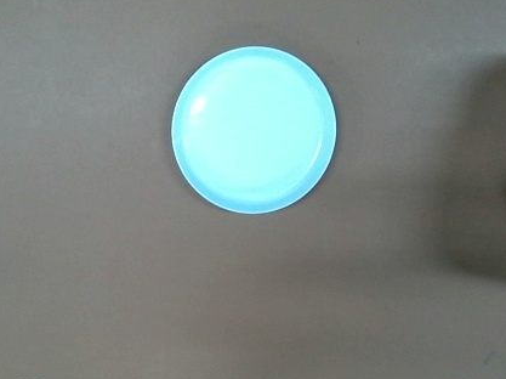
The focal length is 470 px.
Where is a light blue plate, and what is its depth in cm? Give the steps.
Pixel: (254, 120)
Edges: (254, 46), (254, 213)
Apparent size = 213 - 46 = 167 px
True size ~ 18.6 cm
Depth = focal length * true size / apparent size = 470 * 18.6 / 167 = 52.3 cm
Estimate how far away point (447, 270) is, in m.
0.570
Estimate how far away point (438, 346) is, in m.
0.592
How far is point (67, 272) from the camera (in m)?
0.601
